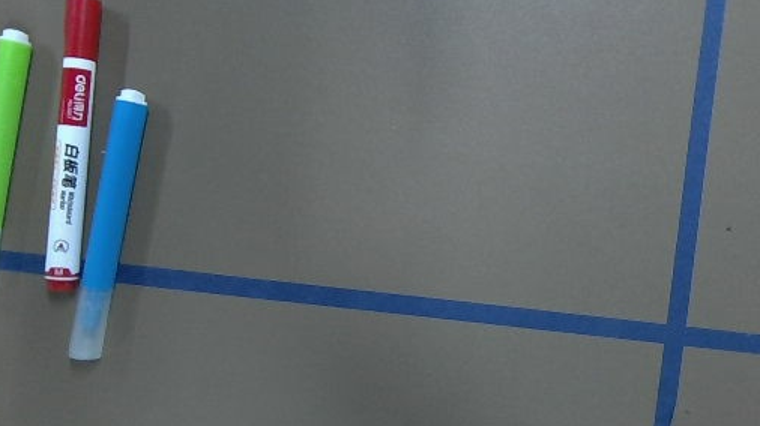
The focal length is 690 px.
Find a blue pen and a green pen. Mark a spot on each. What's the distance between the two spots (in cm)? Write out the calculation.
Blue pen: at (126, 126), depth: about 33.6 cm
Green pen: at (14, 51), depth: about 33.7 cm
Gap across the image: about 6.7 cm
Depth gap = 33.7 - 33.6 = 0.1 cm
Total distance = sqrt(gap across the image^2 + depth gap^2) = sqrt(6.7^2 + 0.1^2) = 6.7 cm
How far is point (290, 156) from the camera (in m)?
0.350
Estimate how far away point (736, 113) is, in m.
0.353
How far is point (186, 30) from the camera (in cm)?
34.9
